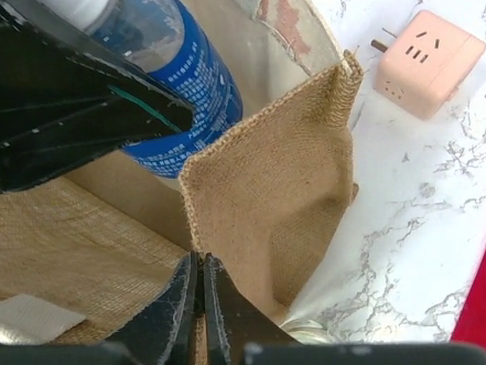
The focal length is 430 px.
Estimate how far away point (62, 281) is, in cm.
23.5
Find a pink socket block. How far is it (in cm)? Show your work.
Pixel: (427, 62)
Edges: (395, 41), (458, 86)
Size in the image = √((458 − 395)² + (86 − 41)²) = 77 px
Real size ≈ 5.8 cm
Distance = focal length × real size / size in the image = 430 × 5.8 / 77 = 32.4 cm
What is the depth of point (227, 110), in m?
0.198
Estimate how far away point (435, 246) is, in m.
0.356
